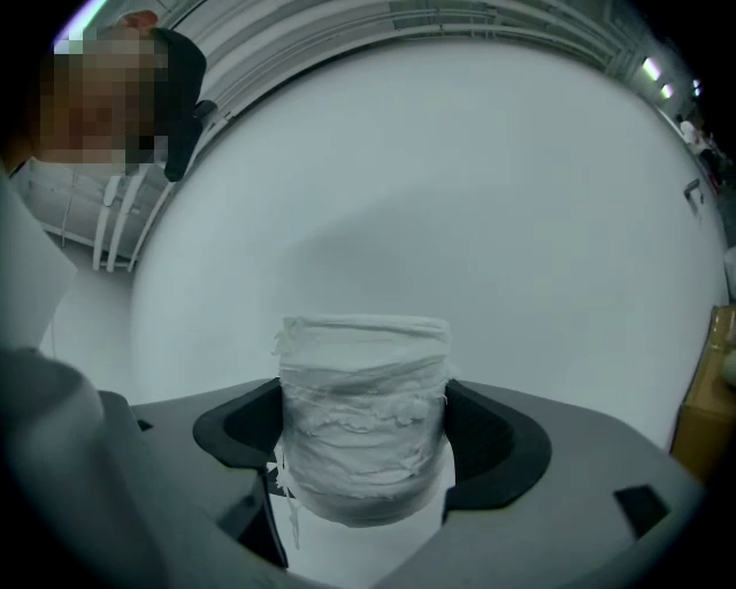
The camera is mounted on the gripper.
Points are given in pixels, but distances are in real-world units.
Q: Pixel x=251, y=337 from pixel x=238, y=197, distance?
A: A straight line from pixel x=251, y=337 to pixel x=238, y=197 would be 404 mm long.
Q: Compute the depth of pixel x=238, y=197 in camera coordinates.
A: The depth of pixel x=238, y=197 is 391 mm.
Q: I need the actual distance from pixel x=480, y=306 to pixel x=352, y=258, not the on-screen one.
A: The 3D distance between pixel x=480, y=306 and pixel x=352, y=258 comes to 185 mm.
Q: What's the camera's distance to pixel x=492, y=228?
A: The estimated depth of pixel x=492, y=228 from the camera is 201 mm.
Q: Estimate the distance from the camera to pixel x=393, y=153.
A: The distance from the camera to pixel x=393, y=153 is 269 mm.
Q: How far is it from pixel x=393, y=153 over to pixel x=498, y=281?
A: Straight-line distance, pixel x=393, y=153 to pixel x=498, y=281: 283 mm.
